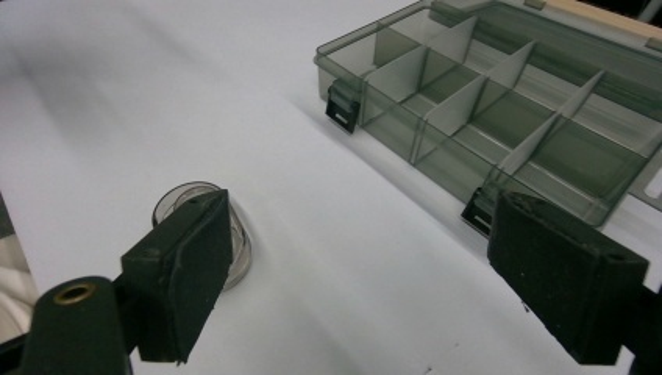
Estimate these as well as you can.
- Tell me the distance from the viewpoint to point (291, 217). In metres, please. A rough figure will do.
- The camera is separated from point (291, 217) by 0.20 m.
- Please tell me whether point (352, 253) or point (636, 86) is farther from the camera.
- Of the two, point (352, 253) and point (636, 86), the farther is point (636, 86).
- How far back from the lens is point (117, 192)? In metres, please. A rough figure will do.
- Looking through the camera, point (117, 192) is about 0.21 m away.
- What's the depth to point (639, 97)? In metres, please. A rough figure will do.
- The camera is separated from point (639, 97) by 0.22 m.
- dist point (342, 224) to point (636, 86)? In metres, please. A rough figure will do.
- A string stretched from point (342, 224) to point (636, 86) would measure 0.21 m.
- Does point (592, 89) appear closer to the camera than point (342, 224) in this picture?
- No.
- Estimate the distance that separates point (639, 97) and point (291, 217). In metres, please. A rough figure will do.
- Point (639, 97) and point (291, 217) are 0.24 m apart.
